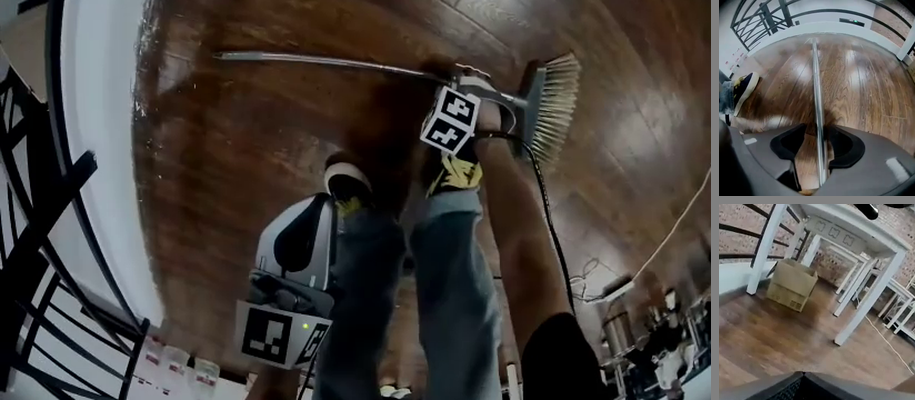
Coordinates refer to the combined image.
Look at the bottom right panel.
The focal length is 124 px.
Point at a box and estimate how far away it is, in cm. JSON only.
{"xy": [793, 282], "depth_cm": 81.7}
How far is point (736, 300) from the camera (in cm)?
73.5
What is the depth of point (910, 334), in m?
1.844
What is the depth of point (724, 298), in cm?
70.3
